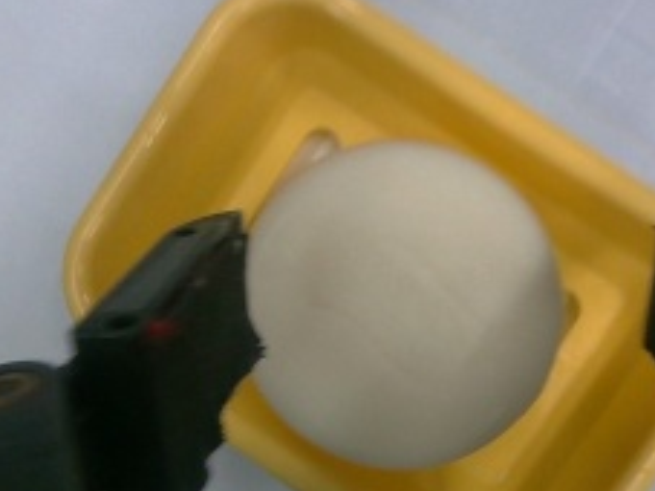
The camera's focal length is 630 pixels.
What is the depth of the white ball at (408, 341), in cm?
12.6
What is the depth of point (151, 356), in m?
0.068
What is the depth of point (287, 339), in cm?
12.5
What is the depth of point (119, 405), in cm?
6.9
